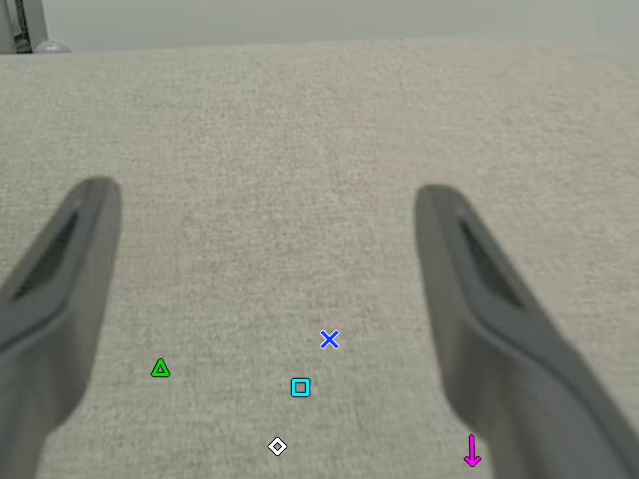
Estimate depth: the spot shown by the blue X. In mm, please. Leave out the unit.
234
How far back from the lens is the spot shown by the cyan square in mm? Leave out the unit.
220
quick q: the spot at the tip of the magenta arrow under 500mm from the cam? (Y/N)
Y
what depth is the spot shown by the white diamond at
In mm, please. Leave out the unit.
205
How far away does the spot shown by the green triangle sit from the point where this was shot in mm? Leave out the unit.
222
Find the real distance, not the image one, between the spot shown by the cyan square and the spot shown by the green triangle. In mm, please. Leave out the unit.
41
